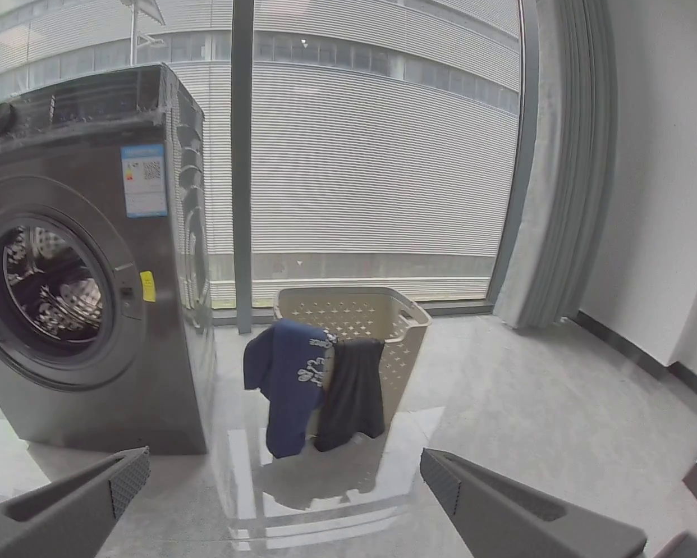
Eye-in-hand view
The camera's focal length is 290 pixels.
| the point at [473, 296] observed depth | 181.7 centimeters |
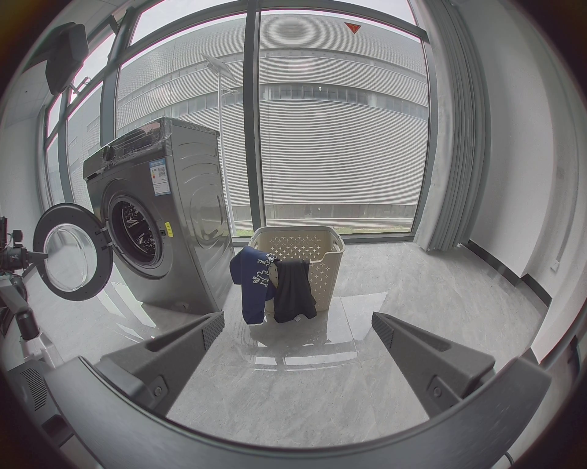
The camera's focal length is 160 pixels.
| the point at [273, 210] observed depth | 128.1 centimeters |
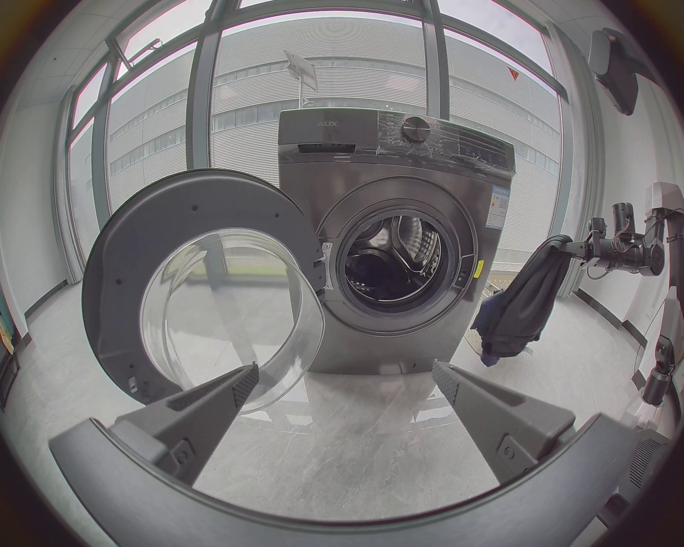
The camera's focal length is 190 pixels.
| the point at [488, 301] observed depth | 61.0 centimeters |
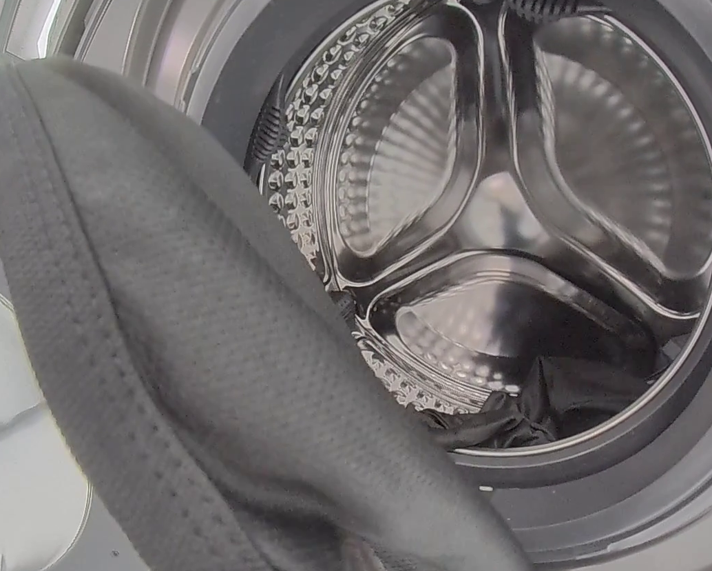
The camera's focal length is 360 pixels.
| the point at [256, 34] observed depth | 16.0 centimeters |
